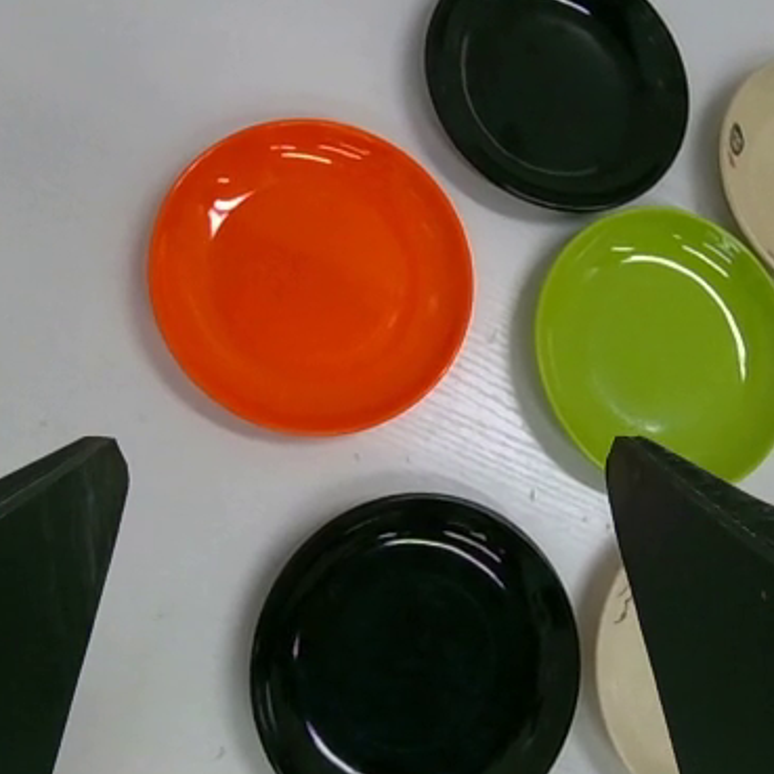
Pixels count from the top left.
Q1. Swinging the camera right or left: which one points it more away from the green plate at pixel (665, 336)?
A1. left

Q2. Would cropping away the left half of this picture keep the green plate at pixel (665, 336) in view?
A2. yes

